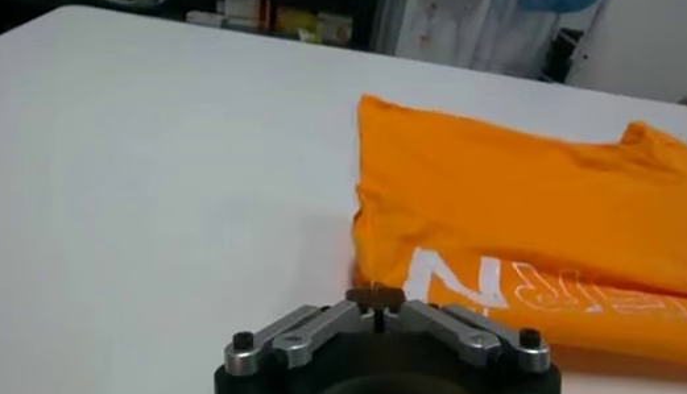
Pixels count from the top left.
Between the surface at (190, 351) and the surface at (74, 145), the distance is 22 cm.
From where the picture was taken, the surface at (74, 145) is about 35 cm away.
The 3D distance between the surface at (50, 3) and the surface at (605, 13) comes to 226 cm.
